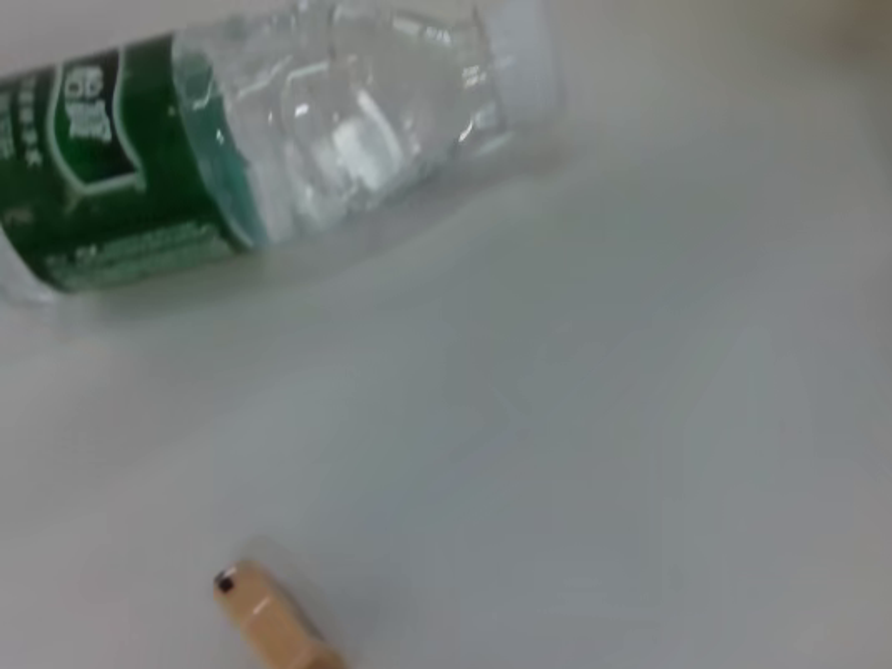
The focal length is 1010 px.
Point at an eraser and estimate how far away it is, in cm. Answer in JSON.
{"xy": [280, 631], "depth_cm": 23.0}
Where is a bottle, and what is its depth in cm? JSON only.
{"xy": [269, 125], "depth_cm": 26.2}
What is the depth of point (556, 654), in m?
0.238
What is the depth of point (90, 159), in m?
0.255
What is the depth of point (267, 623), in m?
0.231
